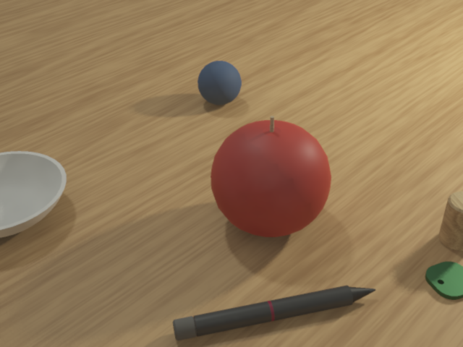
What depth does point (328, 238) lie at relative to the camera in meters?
0.39

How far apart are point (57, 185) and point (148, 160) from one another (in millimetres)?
80

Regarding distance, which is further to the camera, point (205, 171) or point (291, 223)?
point (205, 171)

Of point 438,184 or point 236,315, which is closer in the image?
point 236,315

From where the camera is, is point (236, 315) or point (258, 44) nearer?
point (236, 315)

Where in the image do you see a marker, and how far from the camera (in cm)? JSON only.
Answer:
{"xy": [267, 311], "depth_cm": 32.3}

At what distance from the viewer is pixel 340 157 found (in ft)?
1.52

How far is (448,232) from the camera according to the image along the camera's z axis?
0.37 m

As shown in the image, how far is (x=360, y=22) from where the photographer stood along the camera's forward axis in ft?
2.27

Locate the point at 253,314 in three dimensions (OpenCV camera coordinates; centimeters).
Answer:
(1.2, 7.8, 32.2)

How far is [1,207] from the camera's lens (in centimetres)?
41.2

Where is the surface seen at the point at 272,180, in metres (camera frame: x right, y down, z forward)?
(0.024, 0.004, 0.342)

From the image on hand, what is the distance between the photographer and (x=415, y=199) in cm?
41.8

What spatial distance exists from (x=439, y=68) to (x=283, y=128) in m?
0.30

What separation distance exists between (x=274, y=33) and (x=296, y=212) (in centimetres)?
36.6

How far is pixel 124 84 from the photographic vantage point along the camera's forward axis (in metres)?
0.57

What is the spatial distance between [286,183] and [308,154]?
25 mm

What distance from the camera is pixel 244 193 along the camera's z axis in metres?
0.35
